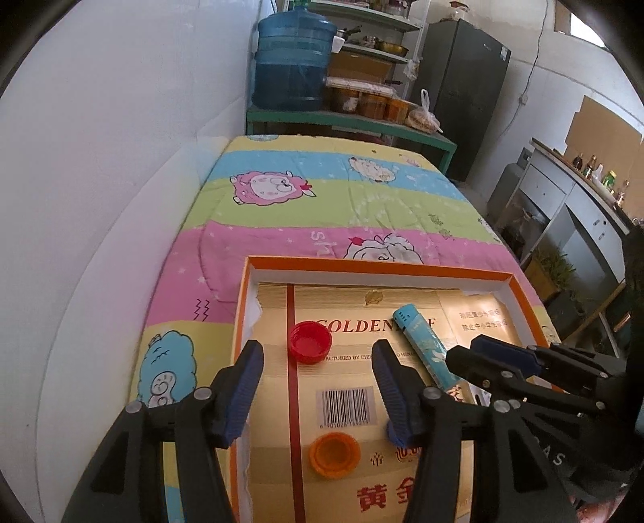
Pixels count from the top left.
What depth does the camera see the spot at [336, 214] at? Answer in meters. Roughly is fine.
Maybe 0.30 m.
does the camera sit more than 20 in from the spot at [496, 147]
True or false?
True
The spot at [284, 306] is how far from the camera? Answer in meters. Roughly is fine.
Around 0.20 m.
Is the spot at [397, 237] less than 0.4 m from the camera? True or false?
True
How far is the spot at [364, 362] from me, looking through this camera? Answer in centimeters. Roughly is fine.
Roughly 17 cm from the viewpoint.
